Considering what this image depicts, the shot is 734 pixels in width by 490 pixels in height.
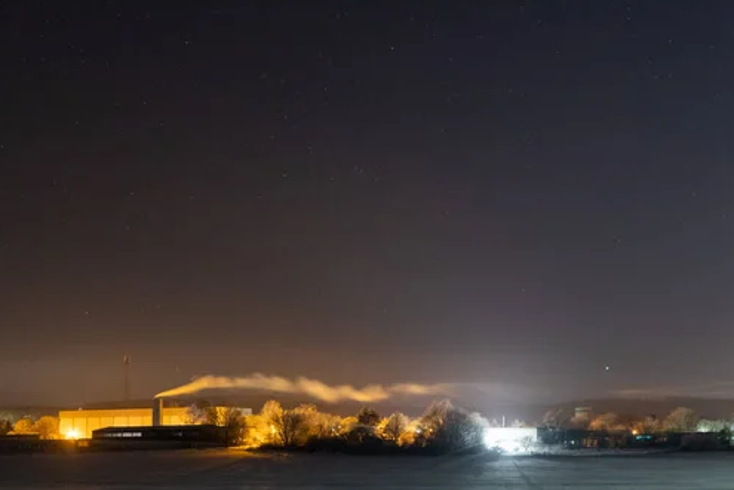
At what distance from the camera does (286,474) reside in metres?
59.4

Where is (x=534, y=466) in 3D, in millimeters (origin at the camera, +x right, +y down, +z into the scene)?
(11056, 14632, 67607)

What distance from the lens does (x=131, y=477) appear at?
57.9 m

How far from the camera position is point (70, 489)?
156ft

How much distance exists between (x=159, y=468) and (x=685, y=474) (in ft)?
110

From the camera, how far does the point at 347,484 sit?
49740 mm

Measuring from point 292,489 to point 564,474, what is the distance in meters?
19.0

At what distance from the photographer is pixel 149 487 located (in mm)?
48051

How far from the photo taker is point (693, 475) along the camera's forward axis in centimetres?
5650

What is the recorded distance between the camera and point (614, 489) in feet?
148

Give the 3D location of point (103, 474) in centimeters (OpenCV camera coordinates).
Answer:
(-1567, 1361, 6152)

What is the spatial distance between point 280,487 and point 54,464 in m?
38.0

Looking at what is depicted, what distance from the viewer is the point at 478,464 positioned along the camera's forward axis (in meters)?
72.8

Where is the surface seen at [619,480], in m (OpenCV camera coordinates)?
(12.88, 12.01, 52.21)

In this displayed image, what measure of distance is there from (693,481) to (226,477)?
961 inches

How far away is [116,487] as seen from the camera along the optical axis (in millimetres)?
48436
